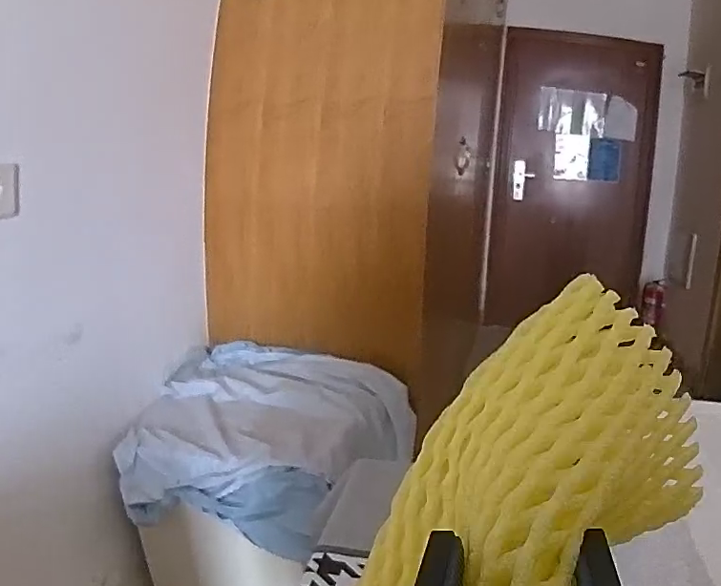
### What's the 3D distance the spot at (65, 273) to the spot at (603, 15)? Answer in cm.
about 359.6 cm

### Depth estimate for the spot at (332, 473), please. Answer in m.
about 1.047 m

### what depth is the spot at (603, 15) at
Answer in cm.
about 335.6 cm

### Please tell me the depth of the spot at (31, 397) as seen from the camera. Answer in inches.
about 36.5 in

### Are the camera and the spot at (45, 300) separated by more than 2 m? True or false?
false

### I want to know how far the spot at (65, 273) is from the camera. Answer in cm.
about 101.8 cm

